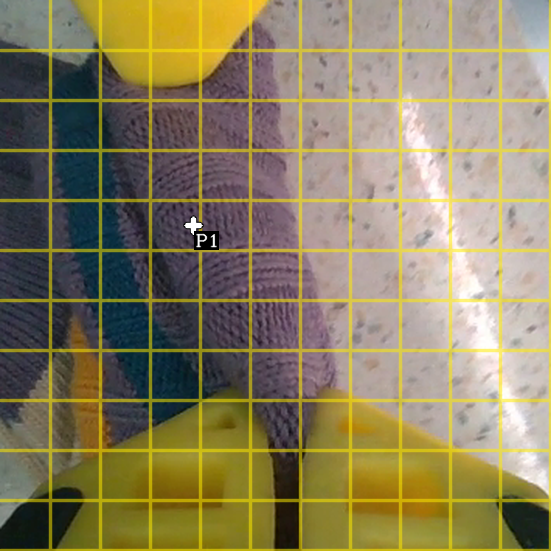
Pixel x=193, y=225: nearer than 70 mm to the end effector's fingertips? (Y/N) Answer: Y
